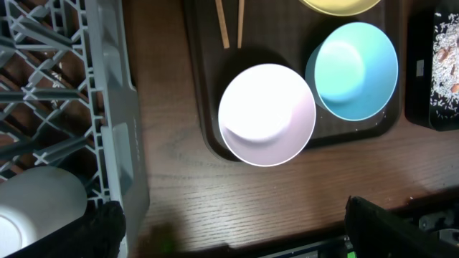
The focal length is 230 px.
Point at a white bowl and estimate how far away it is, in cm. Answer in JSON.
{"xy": [267, 110], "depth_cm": 31.3}
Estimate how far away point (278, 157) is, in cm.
29.0
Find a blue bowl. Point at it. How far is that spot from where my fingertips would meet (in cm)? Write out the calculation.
Where the fingertips would meet: at (228, 211), depth ≈ 9.5 cm
Blue bowl: at (351, 76), depth ≈ 33.4 cm
Ahead = object depth - fingertip depth = 33.4 - 9.5 = 23.9 cm
Right of the fingertips ≈ 17.6 cm
Down from the fingertips ≈ -11.0 cm
Total distance = √(ahead² + right² + down²) = √(23.9² + 17.6² + (-11.0)²) = 31.7 cm
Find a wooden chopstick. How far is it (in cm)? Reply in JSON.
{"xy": [222, 13], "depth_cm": 28.8}
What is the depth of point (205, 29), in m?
0.289
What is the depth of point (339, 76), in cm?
33.2
